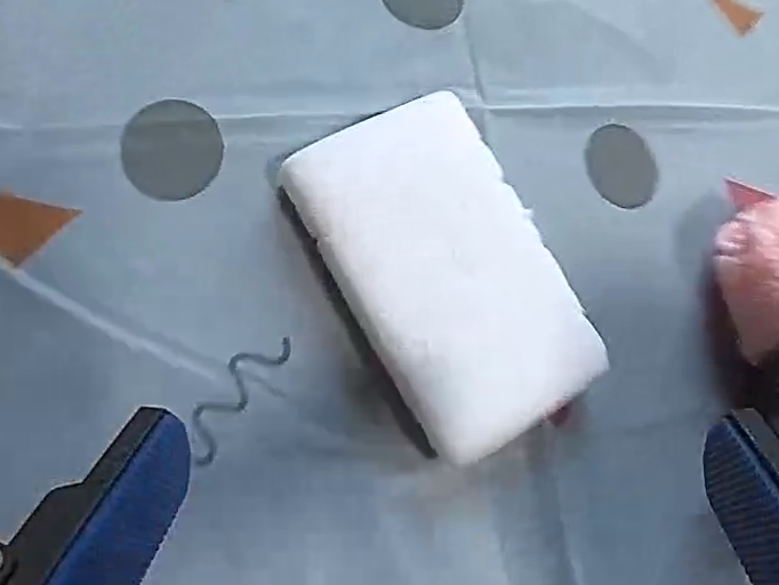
| the white rectangular sponge len | 9.8 cm |
| the white rectangular sponge depth from viewpoint | 19.1 cm |
| the white rectangular sponge breadth | 5.9 cm |
